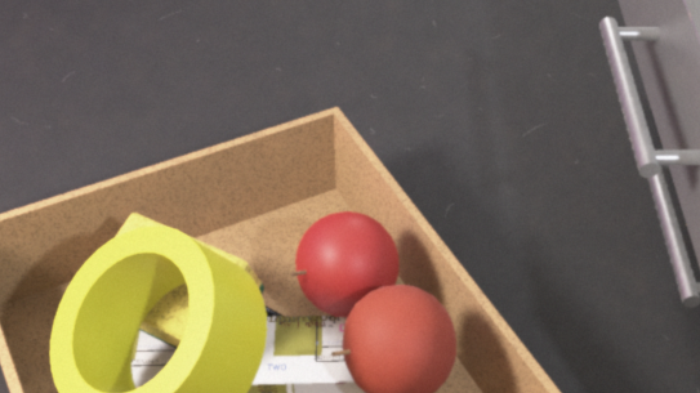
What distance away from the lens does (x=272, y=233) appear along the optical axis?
76.2 centimetres

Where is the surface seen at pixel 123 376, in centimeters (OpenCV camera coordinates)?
(-12.4, 9.9, 59.5)

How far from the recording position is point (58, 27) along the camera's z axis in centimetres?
95.3

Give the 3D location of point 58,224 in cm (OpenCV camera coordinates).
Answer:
(-18.6, 1.8, 69.7)

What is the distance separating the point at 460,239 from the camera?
2.491ft

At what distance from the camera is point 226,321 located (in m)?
0.54

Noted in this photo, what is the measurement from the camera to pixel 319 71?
0.90 m

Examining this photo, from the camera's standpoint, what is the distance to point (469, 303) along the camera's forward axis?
2.072 feet

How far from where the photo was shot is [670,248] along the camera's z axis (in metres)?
0.66

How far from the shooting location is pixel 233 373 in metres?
0.55

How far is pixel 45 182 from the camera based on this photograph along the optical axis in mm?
809
